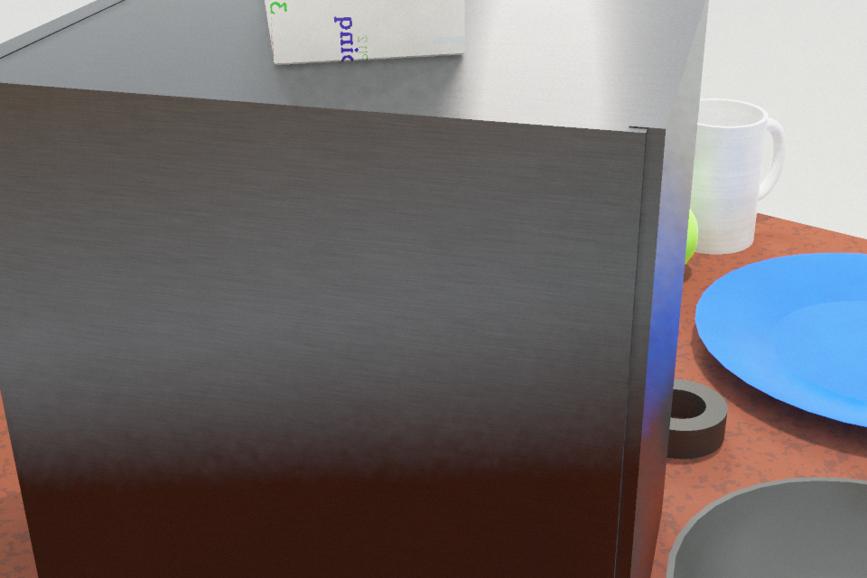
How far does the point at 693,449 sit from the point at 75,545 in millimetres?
347

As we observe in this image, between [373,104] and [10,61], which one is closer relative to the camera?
[373,104]

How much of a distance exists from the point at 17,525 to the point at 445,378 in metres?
0.332

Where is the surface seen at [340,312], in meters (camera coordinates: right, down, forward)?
(-0.031, 0.008, 0.400)

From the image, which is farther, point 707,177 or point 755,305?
point 707,177

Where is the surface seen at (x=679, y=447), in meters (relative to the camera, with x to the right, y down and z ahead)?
(0.138, 0.089, 0.673)

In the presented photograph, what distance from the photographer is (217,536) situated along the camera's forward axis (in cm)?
46.0

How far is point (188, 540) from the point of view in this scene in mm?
465

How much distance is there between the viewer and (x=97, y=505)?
0.470 m

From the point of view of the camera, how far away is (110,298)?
1.389ft

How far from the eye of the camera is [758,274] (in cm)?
85.1

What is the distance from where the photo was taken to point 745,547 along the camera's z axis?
57.0cm

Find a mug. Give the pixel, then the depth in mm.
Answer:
(731, 172), 888 mm

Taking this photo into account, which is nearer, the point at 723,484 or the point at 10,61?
the point at 10,61

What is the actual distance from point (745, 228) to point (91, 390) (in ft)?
1.971

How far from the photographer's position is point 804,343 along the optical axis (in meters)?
0.784

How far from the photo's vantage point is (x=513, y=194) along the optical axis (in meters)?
0.364

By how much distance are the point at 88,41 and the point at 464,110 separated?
161 mm
